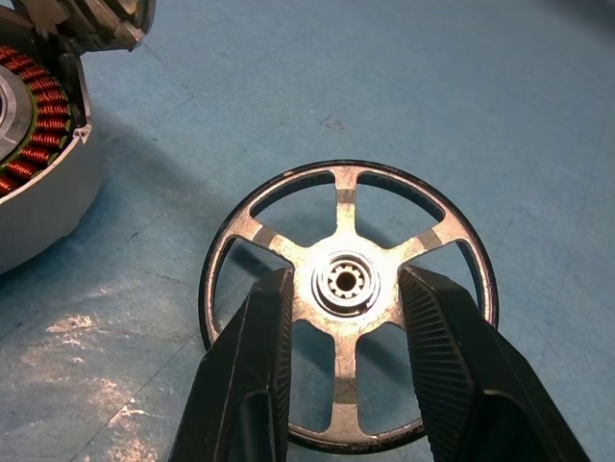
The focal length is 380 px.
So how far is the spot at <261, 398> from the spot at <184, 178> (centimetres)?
10.4 cm
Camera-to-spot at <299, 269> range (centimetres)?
10.3 cm
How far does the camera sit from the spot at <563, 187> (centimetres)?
20.6 cm
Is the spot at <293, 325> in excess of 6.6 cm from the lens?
yep
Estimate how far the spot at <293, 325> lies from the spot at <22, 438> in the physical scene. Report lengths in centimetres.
7.6 cm
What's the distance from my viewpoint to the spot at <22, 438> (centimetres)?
9.3 cm
